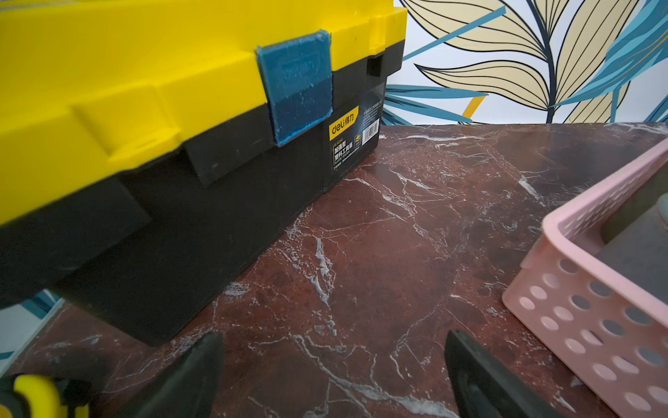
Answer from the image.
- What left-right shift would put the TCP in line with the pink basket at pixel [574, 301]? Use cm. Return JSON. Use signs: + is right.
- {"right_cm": 14.7}
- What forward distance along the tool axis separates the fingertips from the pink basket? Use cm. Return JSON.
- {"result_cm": 4.1}
